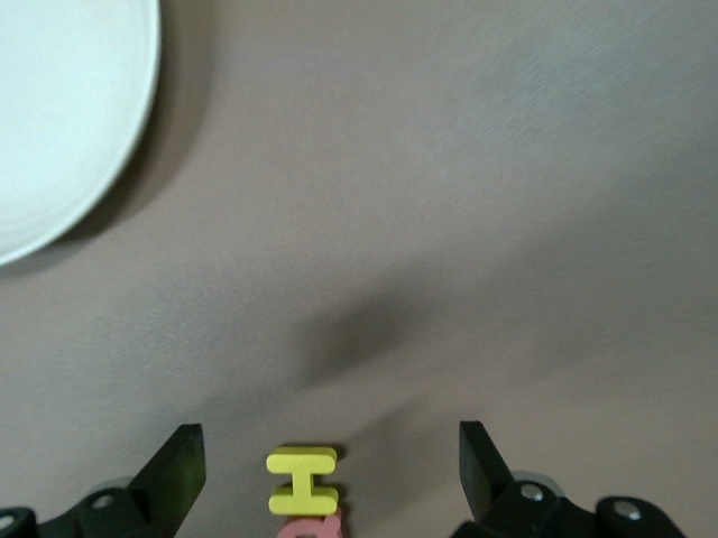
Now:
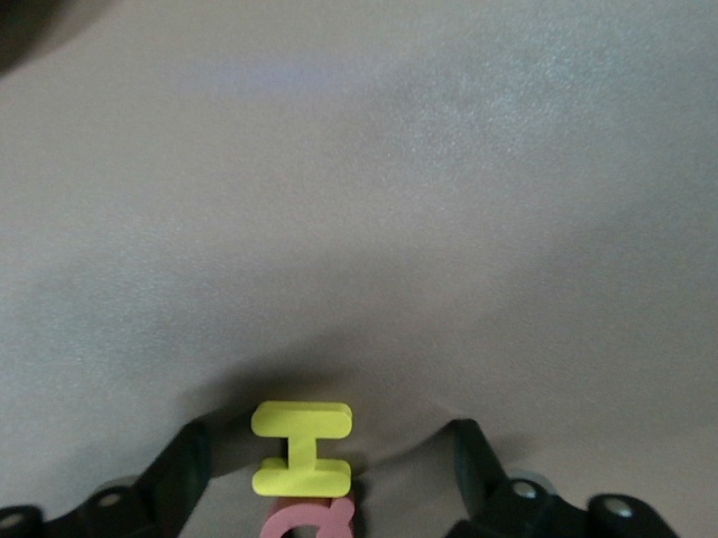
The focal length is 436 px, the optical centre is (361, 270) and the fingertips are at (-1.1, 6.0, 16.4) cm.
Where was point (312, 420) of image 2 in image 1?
[308, 461]
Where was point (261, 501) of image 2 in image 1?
[276, 517]
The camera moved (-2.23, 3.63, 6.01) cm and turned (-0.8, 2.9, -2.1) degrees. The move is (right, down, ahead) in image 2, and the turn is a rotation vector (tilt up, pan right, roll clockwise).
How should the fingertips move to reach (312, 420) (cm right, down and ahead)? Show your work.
In image 1: (308, 461)
Lens distortion: small
With the camera's turn undone = (308, 461) rotated by (0.8, -2.9, 2.1) degrees = (279, 453)
Shift in x = 279 − 312 = -33 px
Pixels from centre = 279 − 361 = -82 px
Depth = (focal length × move right − pixels from centre × move ahead) ÷ shift = (436 × (-2.23) − (-82) × 6.01) ÷ (-33) = (-972.28 − (-492.82)) ÷ (-33) = -479.46 ÷ (-33) = 14.5 cm
Right of the camera = (x − centre x) × depth ÷ focal length = (312 − 361) × 14.5 ÷ 436 = -1.6 cm
Down from the camera = (y − centre y) × depth ÷ focal length = (420 − 270) × 14.5 ÷ 436 = 5.0 cm
Offset = (right, down, depth) − fingertips = (-1.6, 5.0, 14.5) − (-1.1, 6.0, 16.4) = (-0.5, -1.0, -1.9) cm
If I closed now, would that point be between the fingertips? maybe
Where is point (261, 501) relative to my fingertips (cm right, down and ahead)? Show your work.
In image 1: (276, 517)
Lens distortion: small, but the point shifts too little to triangulate reliably
Depth by eye ≈ 15.0 cm
Right of the camera = (x − centre x) × depth ÷ focal length = (261 − 361) × 15.0 ÷ 436 = -3.4 cm
Down from the camera = (y − centre y) × depth ÷ focal length = (501 − 270) × 15.0 ÷ 436 = 7.9 cm
Offset = (right, down, depth) − fingertips = (-3.4, 7.9, 15.0) − (-1.1, 6.0, 16.4) = (-2.3, 1.9, -1.4) cm
If I closed now, would that point be between the fingertips? no
